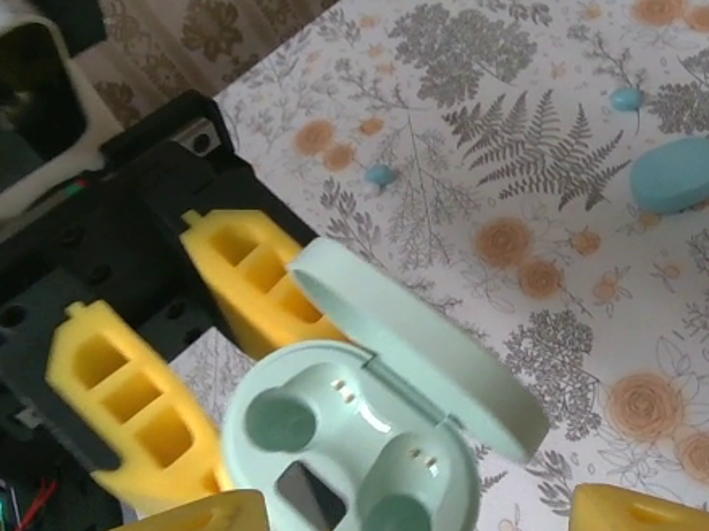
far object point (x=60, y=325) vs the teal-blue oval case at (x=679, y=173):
teal-blue oval case at (x=679, y=173)
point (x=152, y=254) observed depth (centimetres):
18
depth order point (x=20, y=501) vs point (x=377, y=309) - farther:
point (x=20, y=501)
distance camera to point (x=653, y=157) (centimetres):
39
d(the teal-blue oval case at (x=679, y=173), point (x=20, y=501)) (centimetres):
52
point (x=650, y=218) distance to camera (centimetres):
40
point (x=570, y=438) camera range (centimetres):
35
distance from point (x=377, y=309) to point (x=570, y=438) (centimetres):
29
